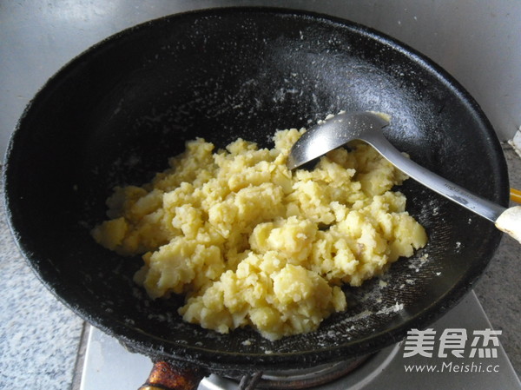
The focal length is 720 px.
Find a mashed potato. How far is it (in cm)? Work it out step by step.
Pixel: (261, 233)
Edges: (97, 241), (418, 225)
Span in the image = √((418 - 97)² + (241 - 225)²) = 321 px
Physical span ≈ 20.3 cm
Depth = focal length × physical span / span in the image = 720 × 20.3 / 321 = 45.5 cm
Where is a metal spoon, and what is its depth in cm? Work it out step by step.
Pixel: (417, 172)
Edges: (313, 127), (519, 219)
Span in the image = √((519 - 313)² + (219 - 127)²) = 226 px
Physical span ≈ 14.9 cm
Depth = focal length × physical span / span in the image = 720 × 14.9 / 226 = 47.5 cm
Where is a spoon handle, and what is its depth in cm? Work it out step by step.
Pixel: (434, 179)
Edges: (363, 137), (497, 217)
Span in the image = √((497 - 363)² + (217 - 137)²) = 156 px
Physical span ≈ 9.3 cm
Depth = focal length × physical span / span in the image = 720 × 9.3 / 156 = 42.9 cm
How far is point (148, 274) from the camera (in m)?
0.437
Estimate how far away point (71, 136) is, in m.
0.463
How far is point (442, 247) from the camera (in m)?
0.444
